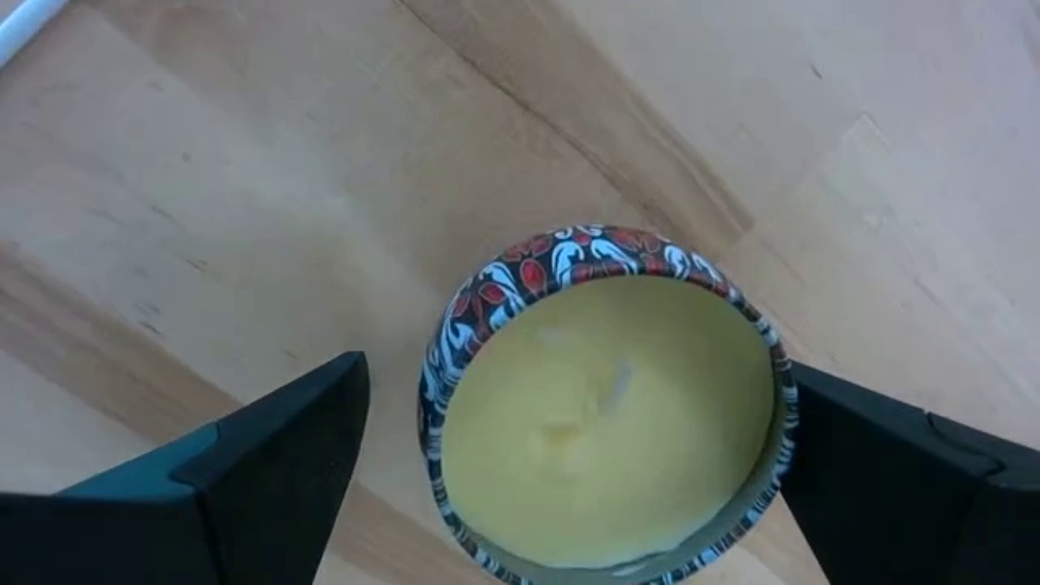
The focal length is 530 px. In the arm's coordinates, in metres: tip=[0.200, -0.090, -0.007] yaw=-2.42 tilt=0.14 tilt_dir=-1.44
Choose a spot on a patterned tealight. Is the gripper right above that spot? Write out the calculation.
Patterned tealight: at (605, 407)
Spot straight below the gripper: (567, 382)
Gap right in the image ≈ 0.004 m
Gap up in the image ≈ 0.000 m
Image right, in the arm's axes = (cos(yaw), sin(yaw)) = (cos(-2.42), sin(-2.42)) = (-0.751, -0.661)
Image up, in the arm's axes = (-sin(yaw), cos(yaw)) = (0.661, -0.751)
Move = gap right × image right + gap up × image up = 0.004 × (-0.751, -0.661) + 0.000 × (0.661, -0.751) = (-0.003, -0.003) m
Goal = tip + move = (0.200, -0.090) + (-0.003, -0.003) = (0.197, -0.093) m
Length of the move = √((-0.003)² + (-0.003)²) = 0.004 m
Lined up (within 0.02 m)? 0.004 < 0.02, so yes
